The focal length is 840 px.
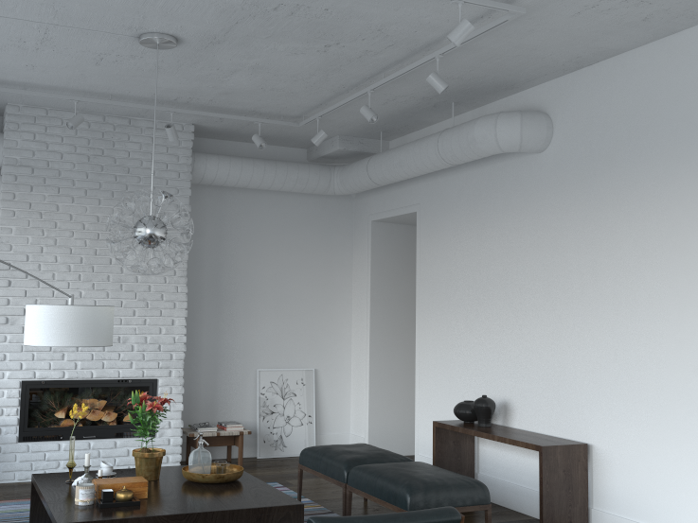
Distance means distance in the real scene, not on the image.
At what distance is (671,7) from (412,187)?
11.8 feet

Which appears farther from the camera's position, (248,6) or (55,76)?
(55,76)

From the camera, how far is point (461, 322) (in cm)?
722

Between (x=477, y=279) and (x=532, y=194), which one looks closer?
(x=532, y=194)

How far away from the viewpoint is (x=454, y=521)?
3.32 m

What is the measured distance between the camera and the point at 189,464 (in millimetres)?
5256

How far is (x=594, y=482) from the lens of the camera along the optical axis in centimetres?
572

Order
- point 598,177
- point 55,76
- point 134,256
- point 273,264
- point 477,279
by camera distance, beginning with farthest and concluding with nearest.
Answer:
point 273,264 → point 477,279 → point 55,76 → point 598,177 → point 134,256

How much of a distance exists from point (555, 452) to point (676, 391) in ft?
2.99

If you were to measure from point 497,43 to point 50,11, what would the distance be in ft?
9.18

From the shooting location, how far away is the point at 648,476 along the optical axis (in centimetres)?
530

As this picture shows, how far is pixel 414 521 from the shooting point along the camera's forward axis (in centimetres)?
324

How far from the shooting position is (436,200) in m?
7.67

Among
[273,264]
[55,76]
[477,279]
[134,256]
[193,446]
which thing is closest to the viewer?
[134,256]

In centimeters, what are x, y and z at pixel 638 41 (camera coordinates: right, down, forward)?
(185, -141, 536)

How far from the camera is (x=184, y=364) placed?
7.71 meters

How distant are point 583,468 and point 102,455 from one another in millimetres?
4077

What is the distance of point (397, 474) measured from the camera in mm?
5282

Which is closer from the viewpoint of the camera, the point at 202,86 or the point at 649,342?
the point at 649,342

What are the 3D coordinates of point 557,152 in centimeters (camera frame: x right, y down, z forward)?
(153, -80, 617)

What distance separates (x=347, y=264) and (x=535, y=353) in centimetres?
322

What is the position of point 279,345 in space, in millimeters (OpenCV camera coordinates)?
(-720, 873, 8755)

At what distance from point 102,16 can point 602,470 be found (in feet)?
14.2
